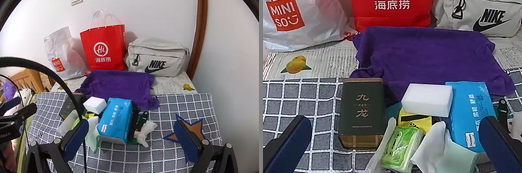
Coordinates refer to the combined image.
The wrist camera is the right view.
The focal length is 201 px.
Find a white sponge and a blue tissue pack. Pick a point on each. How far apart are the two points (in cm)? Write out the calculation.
White sponge: at (427, 98), depth ≈ 32.7 cm
Blue tissue pack: at (471, 114), depth ≈ 32.3 cm
Gap across the image ≈ 8.4 cm
Depth gap = 32.7 - 32.3 = 0.4 cm
Straight-line distance = √(gap across the image² + depth gap²) = √(8.4² + 0.4²) = 8.4 cm
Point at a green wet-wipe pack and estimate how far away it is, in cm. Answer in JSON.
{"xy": [401, 148], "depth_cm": 28.8}
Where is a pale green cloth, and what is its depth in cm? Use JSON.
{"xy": [446, 160], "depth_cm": 27.8}
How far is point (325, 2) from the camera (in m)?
0.466
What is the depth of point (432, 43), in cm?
55.1
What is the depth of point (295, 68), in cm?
47.8
